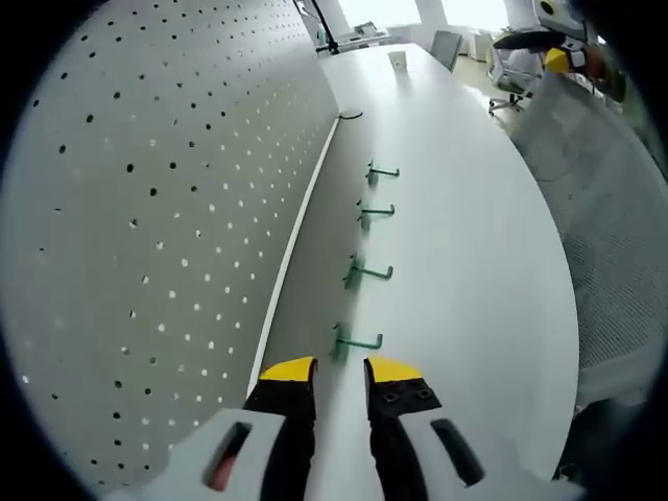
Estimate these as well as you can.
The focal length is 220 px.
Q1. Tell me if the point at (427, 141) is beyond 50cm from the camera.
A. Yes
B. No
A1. B

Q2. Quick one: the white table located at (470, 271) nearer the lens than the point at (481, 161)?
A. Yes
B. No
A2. A

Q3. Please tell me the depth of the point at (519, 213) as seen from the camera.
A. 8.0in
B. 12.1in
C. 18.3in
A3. A

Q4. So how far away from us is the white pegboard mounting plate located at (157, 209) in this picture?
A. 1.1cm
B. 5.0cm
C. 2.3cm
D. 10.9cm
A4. D

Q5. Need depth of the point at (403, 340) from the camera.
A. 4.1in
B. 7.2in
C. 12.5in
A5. B

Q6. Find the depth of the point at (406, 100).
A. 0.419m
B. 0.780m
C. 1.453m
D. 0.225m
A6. A

